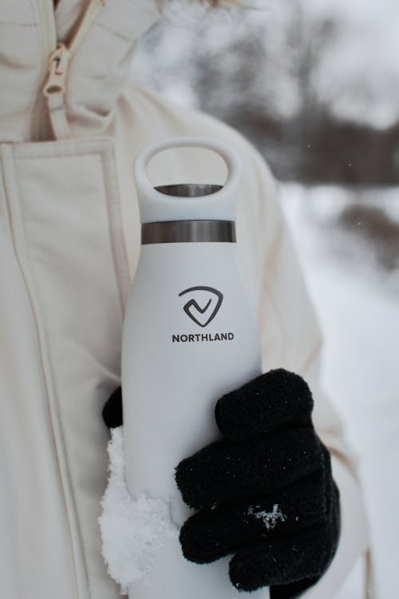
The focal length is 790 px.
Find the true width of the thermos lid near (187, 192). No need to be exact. roughly 51mm
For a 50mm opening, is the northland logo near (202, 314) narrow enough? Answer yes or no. yes
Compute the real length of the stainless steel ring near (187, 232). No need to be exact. My estimate is 47mm.
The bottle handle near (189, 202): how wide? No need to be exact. 55mm, roughly.
